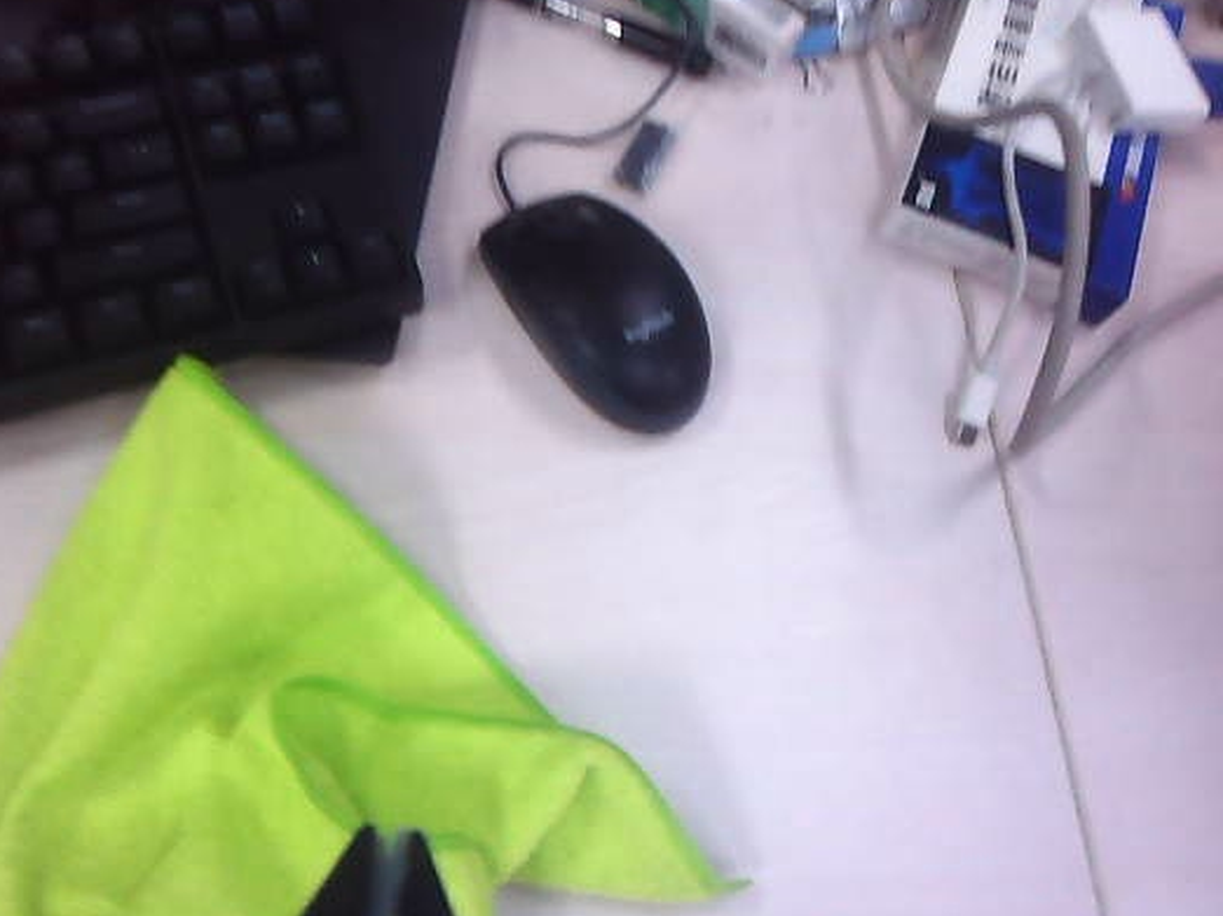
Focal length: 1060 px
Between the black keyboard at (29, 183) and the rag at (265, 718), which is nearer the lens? The rag.
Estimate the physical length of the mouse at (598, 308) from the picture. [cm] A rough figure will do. ~11cm.
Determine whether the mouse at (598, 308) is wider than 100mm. No.
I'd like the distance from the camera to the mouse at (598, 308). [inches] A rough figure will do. ~15in.
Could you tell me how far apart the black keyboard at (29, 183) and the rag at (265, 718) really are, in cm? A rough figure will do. ~20cm.
